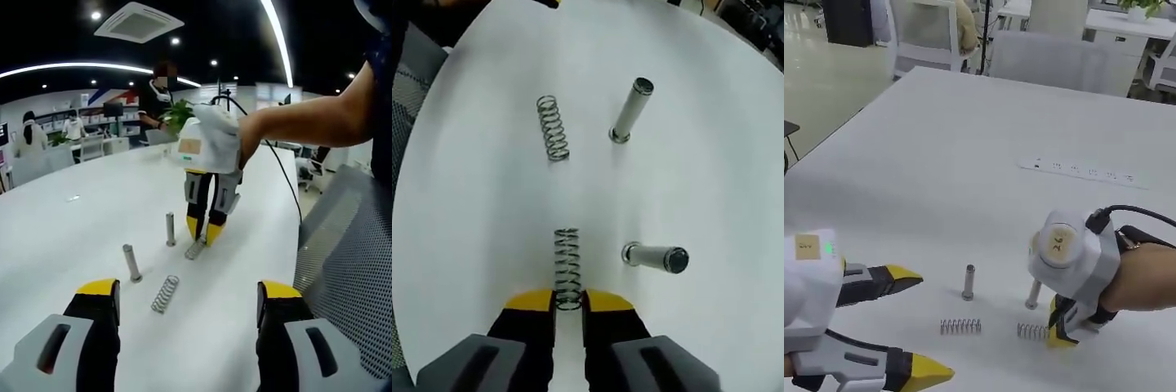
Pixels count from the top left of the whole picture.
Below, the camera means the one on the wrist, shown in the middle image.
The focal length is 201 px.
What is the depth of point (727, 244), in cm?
12.8
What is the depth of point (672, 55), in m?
0.172
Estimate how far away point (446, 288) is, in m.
0.121
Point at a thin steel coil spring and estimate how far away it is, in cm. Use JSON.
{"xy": [566, 259], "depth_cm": 12.6}
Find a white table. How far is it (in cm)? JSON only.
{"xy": [470, 218], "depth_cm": 13.2}
